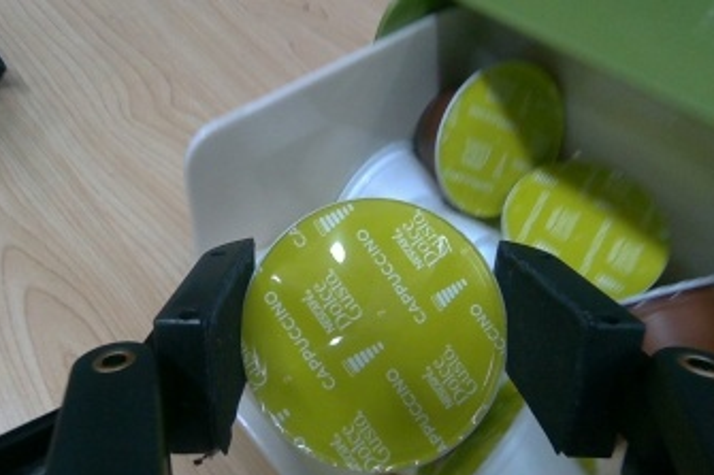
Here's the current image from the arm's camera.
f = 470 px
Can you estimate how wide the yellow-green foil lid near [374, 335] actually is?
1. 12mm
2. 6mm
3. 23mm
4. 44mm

4. 44mm

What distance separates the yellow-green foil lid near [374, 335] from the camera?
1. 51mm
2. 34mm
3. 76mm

3. 76mm

